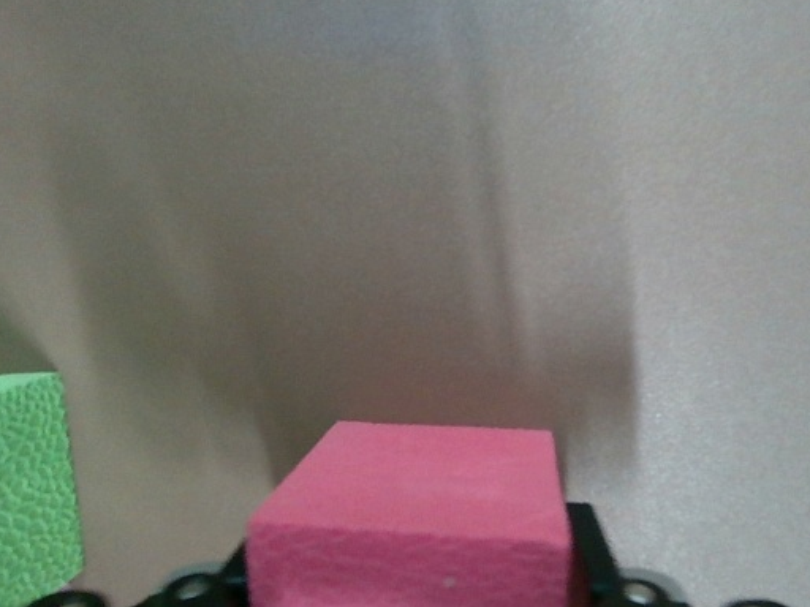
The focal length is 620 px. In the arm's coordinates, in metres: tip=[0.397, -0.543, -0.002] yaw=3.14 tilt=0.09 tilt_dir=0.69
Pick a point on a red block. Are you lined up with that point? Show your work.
Red block: pixel (410, 563)
Where the gripper would land: (433, 548)
Gap right in the picture ≈ 0.003 m
Gap up in the picture ≈ 0.024 m (measured in the arm's xy plane; from this camera angle, the point appears below the landing spot)
Picture right, in the arm's axes = (cos(yaw), sin(yaw)) = (cos(3.14), sin(3.14)) = (-1.000, 0.002)
Picture up, in the arm's axes = (-sin(yaw), cos(yaw)) = (-0.002, -1.000)
Move = gap right × picture right + gap up × picture up = 0.003 × (-1.000, 0.002) + 0.024 × (-0.002, -1.000) = (-0.003, -0.024) m
Goal = tip + move = (0.397, -0.543) + (-0.003, -0.024) = (0.394, -0.567) m
Distance to move = √((-0.003)² + (-0.024)²) = 0.024 m
Lined up (within 0.02 m)? 0.024 ≥ 0.02, so no
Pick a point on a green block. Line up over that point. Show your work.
Green block: pixel (8, 500)
Where the gripper would land: (433, 548)
Gap right in the picture ≈ -0.107 m
Gap up in the picture ≈ 0.019 m
Picture right, in the arm's axes = (cos(yaw), sin(yaw)) = (cos(3.14), sin(3.14)) = (-1.000, 0.002)
Picture up, in the arm's axes = (-sin(yaw), cos(yaw)) = (-0.002, -1.000)
Move = gap right × picture right + gap up × picture up = -0.107 × (-1.000, 0.002) + 0.019 × (-0.002, -1.000) = (0.107, -0.019) m
Goal = tip + move = (0.397, -0.543) + (0.107, -0.019) = (0.504, -0.562) m
Distance to move = √(0.107² + (-0.019)²) = 0.109 m
Lined up before moving (within 0.02 m)? 0.109 ≥ 0.02, so no
